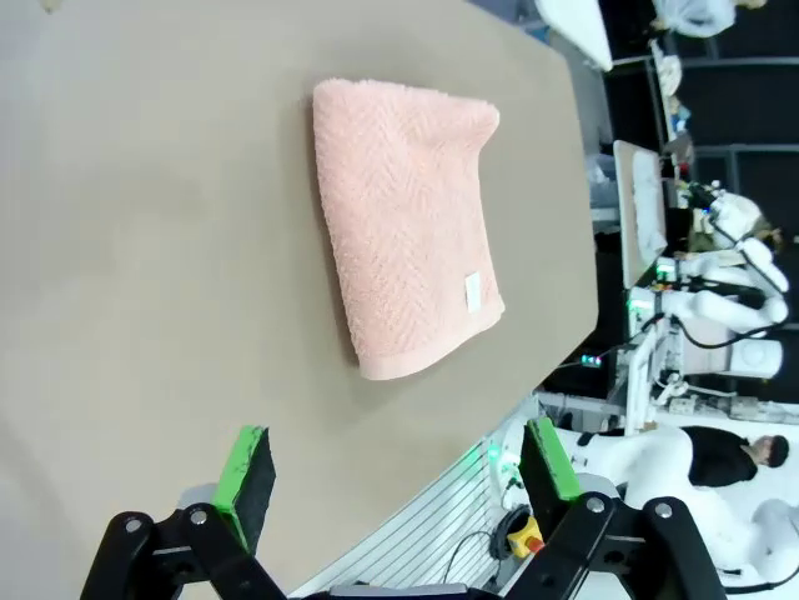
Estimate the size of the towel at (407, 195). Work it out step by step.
Physical size ≈ 24.3 cm
Endpoints: (404, 87), (413, 373)
Size in pixels = √((413 − 404)² + (373 − 87)²) = 286 px
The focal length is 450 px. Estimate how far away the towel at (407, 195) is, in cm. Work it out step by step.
Depth = focal length × physical size ÷ size in pixels = 450 × 24.3 ÷ 286 = 38.2 cm
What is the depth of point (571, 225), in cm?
80.3
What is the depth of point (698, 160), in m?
3.532
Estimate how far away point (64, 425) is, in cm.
21.8
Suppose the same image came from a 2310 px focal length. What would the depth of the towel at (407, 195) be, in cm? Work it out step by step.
Depth = focal length × physical size ÷ size in pixels = 2310 × 24.3 ÷ 286 = 196.3 cm
